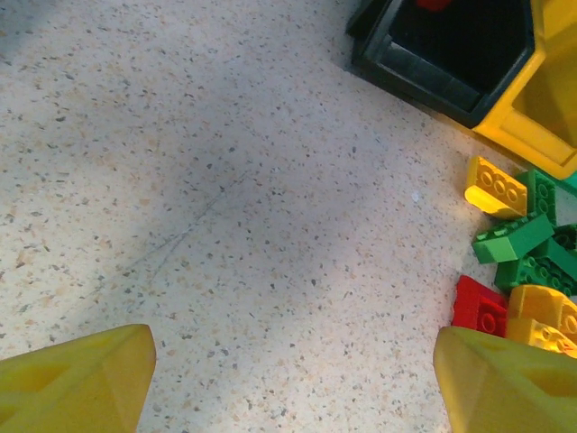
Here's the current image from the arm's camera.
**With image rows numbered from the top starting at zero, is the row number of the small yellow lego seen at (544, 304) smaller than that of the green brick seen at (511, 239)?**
no

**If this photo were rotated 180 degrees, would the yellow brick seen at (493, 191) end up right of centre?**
no

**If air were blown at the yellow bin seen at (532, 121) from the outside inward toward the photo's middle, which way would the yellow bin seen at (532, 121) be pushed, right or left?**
left

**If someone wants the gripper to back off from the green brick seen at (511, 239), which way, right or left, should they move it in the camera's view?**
left

